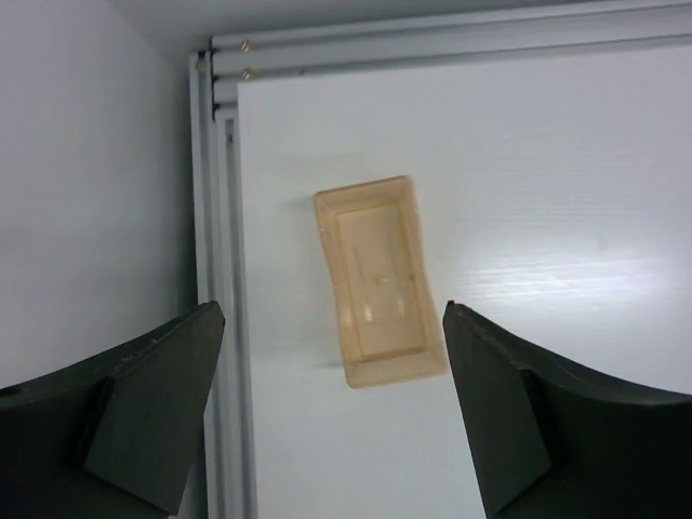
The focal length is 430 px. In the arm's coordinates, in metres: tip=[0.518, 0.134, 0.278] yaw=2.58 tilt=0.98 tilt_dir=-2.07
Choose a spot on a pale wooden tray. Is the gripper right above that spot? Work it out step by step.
Pale wooden tray: at (390, 340)
Where the gripper would land: (366, 306)
Error right in the picture ≈ 0.022 m
Error up in the picture ≈ -0.032 m
Picture right, in the arm's axes = (cos(yaw), sin(yaw)) = (cos(2.58), sin(2.58)) = (-0.846, 0.533)
Picture up, in the arm's axes = (-sin(yaw), cos(yaw)) = (-0.533, -0.846)
Move = error right × picture right + error up × picture up = 0.022 × (-0.846, 0.533) + (-0.032) × (-0.533, -0.846) = (-0.002, 0.039) m
Target = tip + move = (0.518, 0.134) + (-0.002, 0.039) = (0.516, 0.173) m
Distance to move = √((-0.002)² + 0.039²) = 0.039 m
Lined up (within 0.02 m)? 0.039 ≥ 0.02, so no
